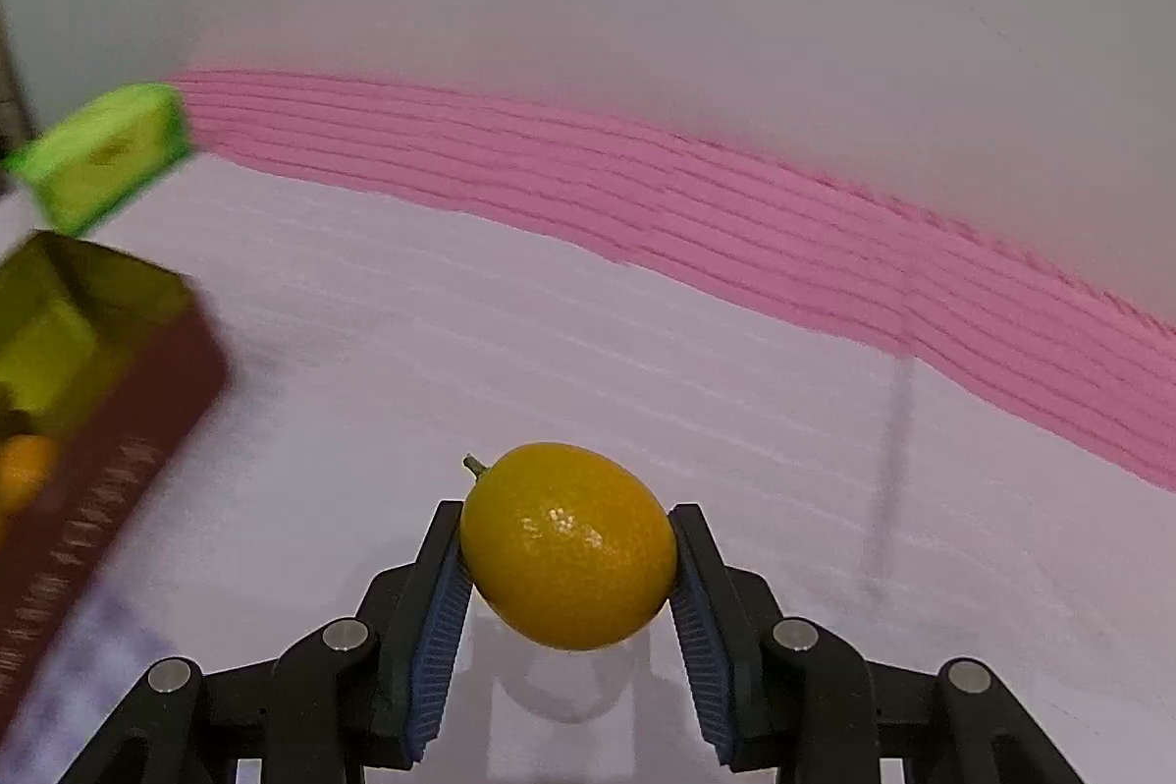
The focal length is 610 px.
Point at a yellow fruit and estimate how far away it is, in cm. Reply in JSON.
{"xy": [568, 547], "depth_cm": 9.5}
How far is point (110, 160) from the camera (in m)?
0.314
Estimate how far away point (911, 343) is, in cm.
25.4
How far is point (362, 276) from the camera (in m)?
0.279
